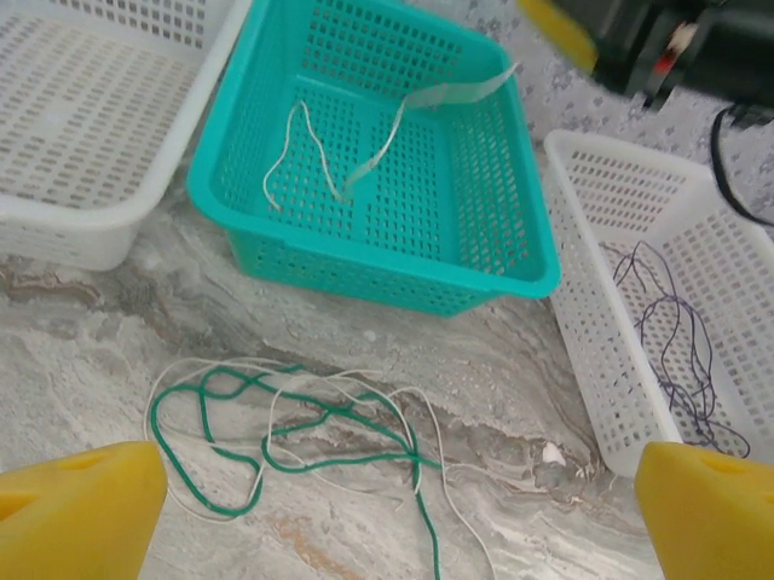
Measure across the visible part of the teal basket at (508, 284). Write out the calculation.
True size ≈ 26.3 cm
Edge pixels: (209, 115), (540, 183)
Apparent size = sqrt((540 - 209)^2 + (183 - 115)^2) = 338 px
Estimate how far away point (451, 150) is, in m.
0.54
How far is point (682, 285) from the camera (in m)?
0.55
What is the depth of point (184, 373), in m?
0.32
